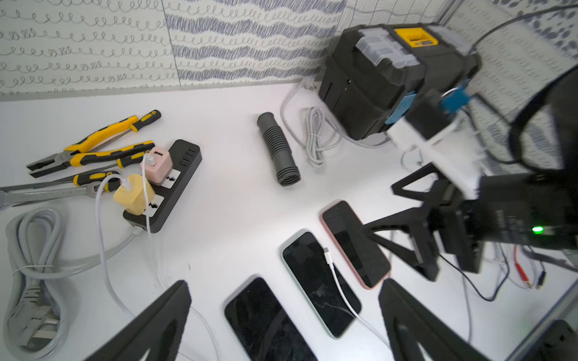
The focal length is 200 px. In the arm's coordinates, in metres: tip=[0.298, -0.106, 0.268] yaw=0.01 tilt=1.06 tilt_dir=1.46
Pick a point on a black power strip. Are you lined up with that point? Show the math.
Black power strip: pixel (169, 184)
Where the gripper would land if lowered straight down: (250, 307)
Gap right in the image ≈ -0.151 m
Gap up in the image ≈ 0.165 m
Image right, in the arm's axes = (cos(yaw), sin(yaw)) = (cos(0.01), sin(0.01)) = (1.000, 0.010)
Image up, in the arm's axes = (-sin(yaw), cos(yaw)) = (-0.010, 1.000)
Move = gap right × image right + gap up × image up = -0.151 × (1.000, 0.010) + 0.165 × (-0.010, 1.000) = (-0.153, 0.163) m
Goal = tip + move = (0.298, -0.106) + (-0.153, 0.163) = (0.145, 0.057) m
Length of the move = √((-0.153)² + 0.163²) = 0.224 m
Lined up (within 0.02 m)? 0.224 ≥ 0.02, so no
